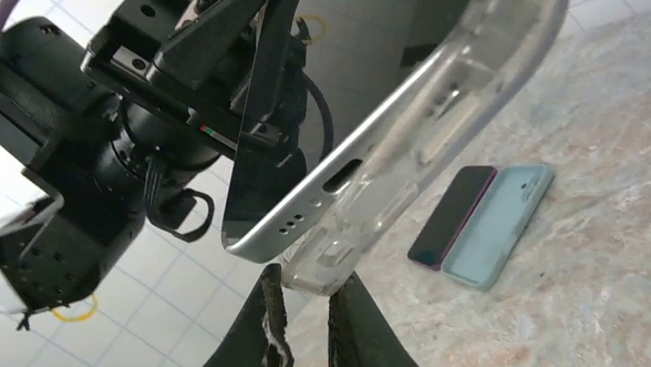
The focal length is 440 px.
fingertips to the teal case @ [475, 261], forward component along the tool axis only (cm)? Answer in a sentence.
It's 27.9 cm.

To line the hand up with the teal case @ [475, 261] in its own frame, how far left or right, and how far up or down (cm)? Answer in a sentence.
Shift 17.8 cm to the right and 25.2 cm down.

